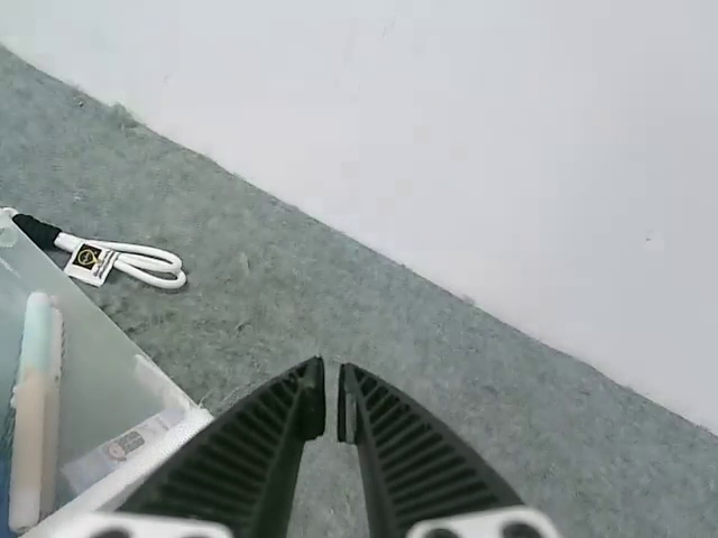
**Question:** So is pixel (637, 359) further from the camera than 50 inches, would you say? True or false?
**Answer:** False

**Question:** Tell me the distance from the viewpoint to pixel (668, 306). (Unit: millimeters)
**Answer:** I'd say 489 millimeters.

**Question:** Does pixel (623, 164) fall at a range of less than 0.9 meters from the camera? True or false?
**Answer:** True

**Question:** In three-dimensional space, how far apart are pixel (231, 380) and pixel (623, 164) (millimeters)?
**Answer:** That's roughly 376 millimeters.

